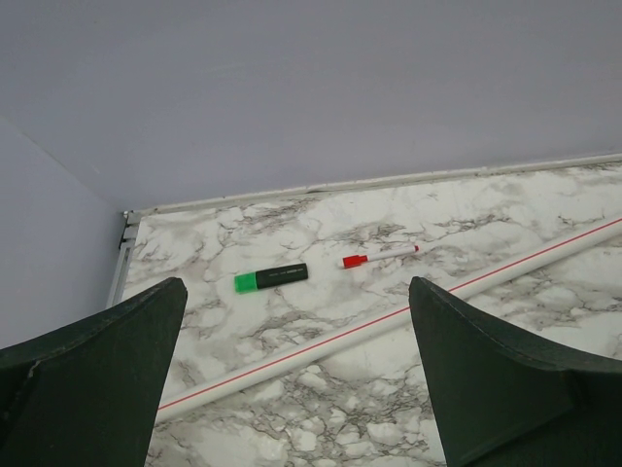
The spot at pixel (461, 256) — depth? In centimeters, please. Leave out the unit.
51.1
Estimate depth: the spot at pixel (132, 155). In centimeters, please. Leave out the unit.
55.4
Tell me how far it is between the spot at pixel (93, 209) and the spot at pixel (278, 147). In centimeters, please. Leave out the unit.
33.3
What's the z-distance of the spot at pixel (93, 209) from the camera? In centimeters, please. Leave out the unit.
62.4
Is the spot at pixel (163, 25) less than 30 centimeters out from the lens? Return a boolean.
False
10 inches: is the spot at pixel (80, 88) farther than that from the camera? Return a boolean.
True
